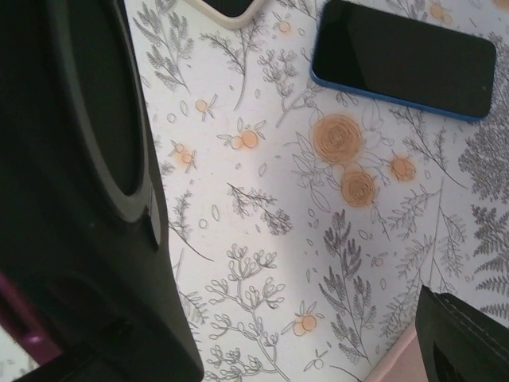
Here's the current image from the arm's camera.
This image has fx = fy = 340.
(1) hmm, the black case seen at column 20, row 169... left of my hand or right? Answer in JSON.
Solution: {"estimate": "left"}
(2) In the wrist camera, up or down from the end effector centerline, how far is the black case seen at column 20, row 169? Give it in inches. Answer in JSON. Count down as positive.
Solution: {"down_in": -2.2}
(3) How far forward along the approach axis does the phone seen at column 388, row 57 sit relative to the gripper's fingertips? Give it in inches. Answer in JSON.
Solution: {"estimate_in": 8.4}
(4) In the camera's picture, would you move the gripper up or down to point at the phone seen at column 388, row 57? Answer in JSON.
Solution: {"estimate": "up"}
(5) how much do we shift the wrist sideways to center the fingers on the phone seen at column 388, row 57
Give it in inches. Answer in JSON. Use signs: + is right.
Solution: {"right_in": 2.5}
